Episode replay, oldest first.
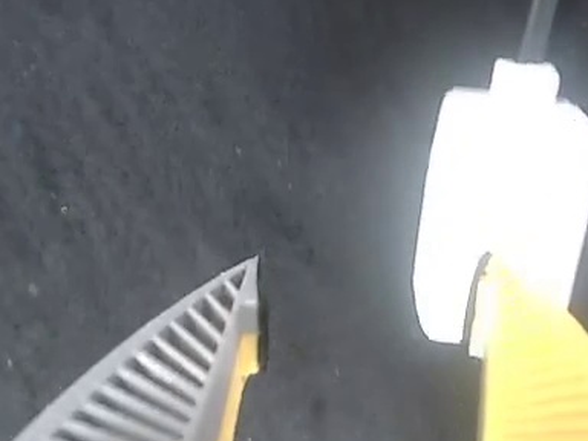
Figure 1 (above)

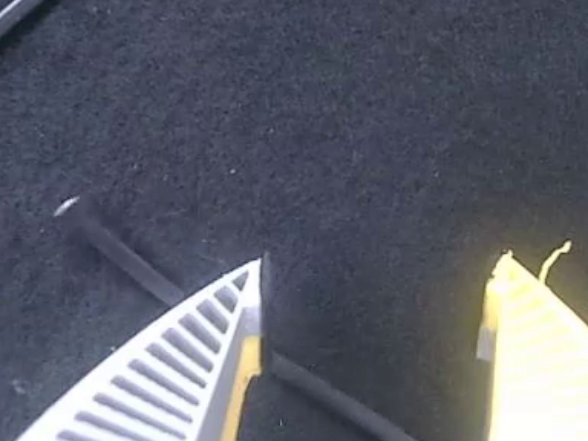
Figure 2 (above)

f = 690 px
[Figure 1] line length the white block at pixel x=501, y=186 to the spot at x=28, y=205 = 10 cm
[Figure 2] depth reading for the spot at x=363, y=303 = 17 cm
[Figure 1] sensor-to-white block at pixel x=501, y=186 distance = 14 cm
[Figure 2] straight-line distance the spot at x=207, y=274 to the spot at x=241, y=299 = 5 cm
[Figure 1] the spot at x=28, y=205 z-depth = 16 cm
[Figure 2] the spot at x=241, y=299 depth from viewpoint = 12 cm
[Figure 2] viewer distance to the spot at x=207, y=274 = 16 cm
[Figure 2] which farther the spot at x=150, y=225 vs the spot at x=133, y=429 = The spot at x=150, y=225
